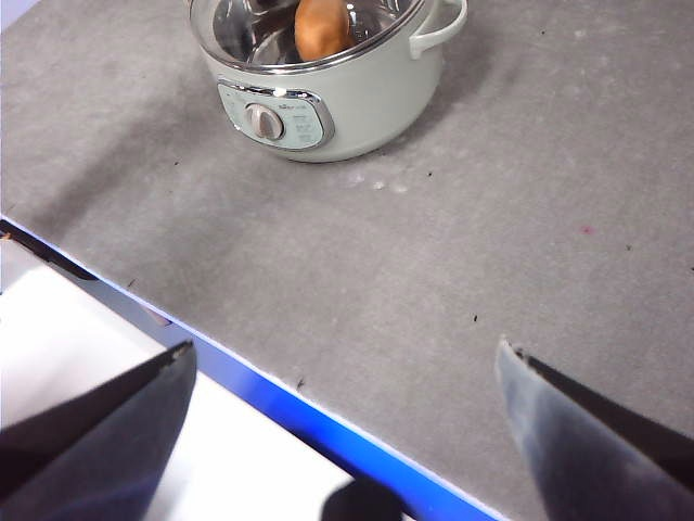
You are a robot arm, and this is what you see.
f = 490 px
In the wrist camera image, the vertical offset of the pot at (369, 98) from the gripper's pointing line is 0.047 metres up.
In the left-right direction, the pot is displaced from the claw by 0.014 metres to the right.
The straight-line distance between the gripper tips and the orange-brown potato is 0.446 metres.
